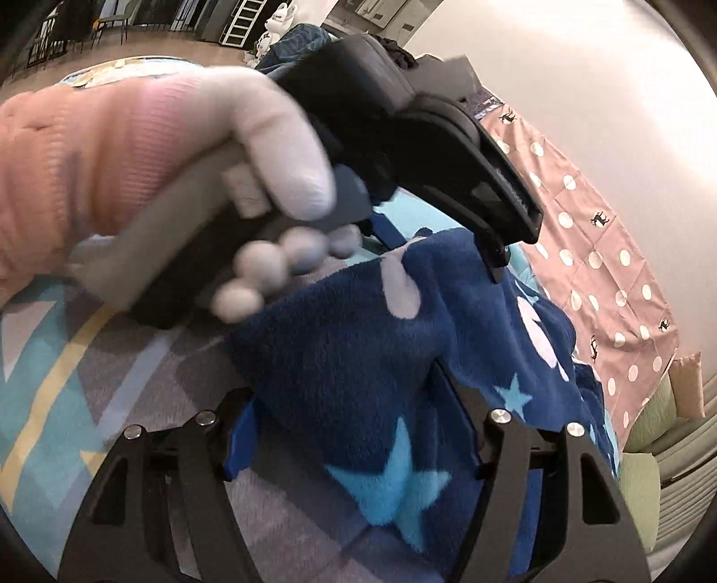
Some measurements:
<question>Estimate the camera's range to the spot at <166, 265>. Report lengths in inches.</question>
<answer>3.0in</answer>
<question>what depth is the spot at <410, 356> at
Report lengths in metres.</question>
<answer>0.104m</answer>
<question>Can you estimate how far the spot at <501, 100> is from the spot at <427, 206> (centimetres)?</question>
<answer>112.4cm</answer>
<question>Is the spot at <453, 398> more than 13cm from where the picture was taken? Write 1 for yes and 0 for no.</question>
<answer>0</answer>
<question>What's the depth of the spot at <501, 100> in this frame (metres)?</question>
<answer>0.923m</answer>
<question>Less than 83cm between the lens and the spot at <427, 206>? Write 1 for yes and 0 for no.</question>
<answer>1</answer>
